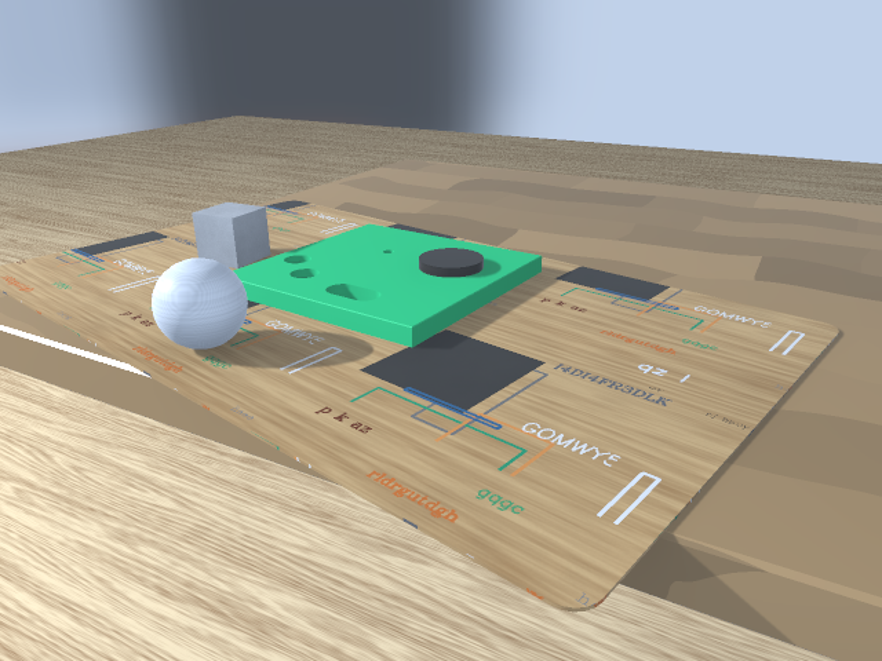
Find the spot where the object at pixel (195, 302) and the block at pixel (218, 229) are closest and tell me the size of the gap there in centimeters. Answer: 10.2 cm
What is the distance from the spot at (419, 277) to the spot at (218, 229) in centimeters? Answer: 14.8 cm
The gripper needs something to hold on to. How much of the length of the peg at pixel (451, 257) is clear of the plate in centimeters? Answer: 0.6 cm
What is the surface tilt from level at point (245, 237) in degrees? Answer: 90°
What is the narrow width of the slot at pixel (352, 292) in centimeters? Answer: 1.8 cm
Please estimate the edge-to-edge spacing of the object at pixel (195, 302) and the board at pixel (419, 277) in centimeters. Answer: 3.5 cm
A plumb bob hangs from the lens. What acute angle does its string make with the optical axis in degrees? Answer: 67°
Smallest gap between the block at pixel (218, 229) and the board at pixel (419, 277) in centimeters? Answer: 2.7 cm
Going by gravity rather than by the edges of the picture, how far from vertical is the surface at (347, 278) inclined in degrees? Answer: 88°
